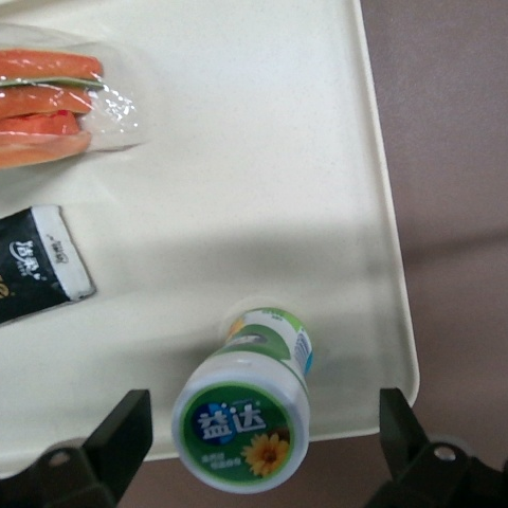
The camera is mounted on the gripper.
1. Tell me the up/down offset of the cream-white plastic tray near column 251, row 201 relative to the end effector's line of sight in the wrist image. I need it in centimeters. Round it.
up: 7
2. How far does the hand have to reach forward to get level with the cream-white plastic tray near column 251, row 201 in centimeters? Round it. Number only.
8
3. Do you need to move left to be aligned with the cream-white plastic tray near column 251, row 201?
yes
